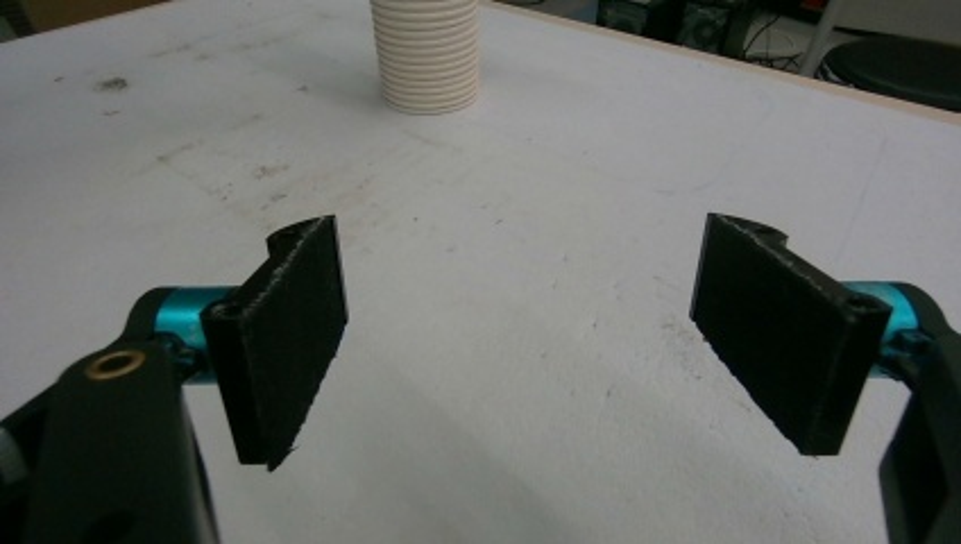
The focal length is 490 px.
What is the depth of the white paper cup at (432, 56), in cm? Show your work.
Actual size ≈ 6.6 cm
Edges: (379, 56), (477, 56)
Apparent size = 477 − 379 = 98 px
Depth = focal length × actual size ÷ apparent size = 490 × 6.6 ÷ 98 = 33.0 cm
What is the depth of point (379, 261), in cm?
23.9
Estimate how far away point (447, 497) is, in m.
0.16
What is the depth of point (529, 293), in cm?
22.4
